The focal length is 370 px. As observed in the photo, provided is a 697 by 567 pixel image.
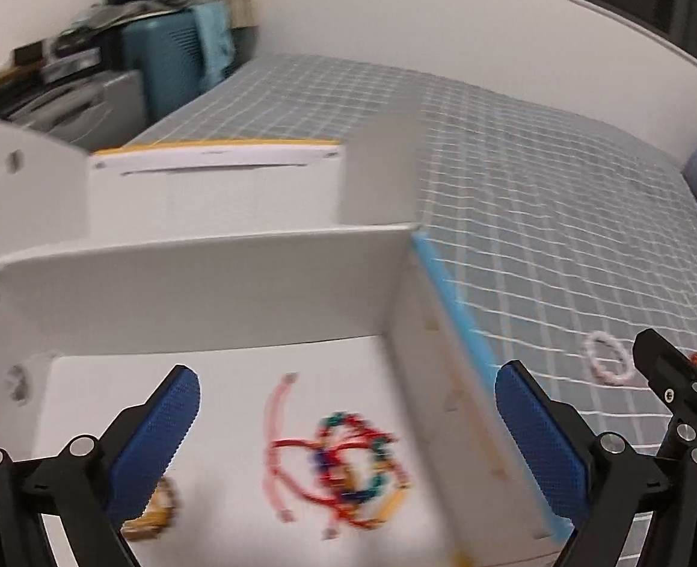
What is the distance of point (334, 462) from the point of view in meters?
0.242

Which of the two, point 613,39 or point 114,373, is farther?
point 613,39

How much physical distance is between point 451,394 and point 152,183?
40.9 centimetres

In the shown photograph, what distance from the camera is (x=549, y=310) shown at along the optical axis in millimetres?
385

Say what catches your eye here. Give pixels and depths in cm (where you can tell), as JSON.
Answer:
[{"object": "gold bracelet", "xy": [157, 511]}, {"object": "pink cord", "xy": [277, 415]}, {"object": "teal case", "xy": [163, 66], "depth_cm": 69.6}, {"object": "open white cardboard box", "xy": [205, 289], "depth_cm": 25.2}]

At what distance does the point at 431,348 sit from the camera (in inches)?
9.58

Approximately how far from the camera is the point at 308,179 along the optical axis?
0.457 metres

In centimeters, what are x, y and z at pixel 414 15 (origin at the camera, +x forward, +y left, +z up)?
(87.9, -19.8, 79.3)

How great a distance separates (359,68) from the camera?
3.141 feet

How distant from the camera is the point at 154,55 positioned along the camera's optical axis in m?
0.662

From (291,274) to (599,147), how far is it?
38.57 inches

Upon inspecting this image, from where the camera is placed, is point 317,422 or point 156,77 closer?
point 317,422

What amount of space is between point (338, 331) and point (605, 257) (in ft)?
1.532

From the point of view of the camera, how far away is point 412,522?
0.217 metres

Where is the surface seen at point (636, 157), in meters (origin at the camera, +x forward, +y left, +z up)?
(0.796, -0.852, 0.359)

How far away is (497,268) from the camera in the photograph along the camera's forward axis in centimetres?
43.4

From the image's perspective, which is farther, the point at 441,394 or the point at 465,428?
the point at 441,394

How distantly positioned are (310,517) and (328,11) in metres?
1.223
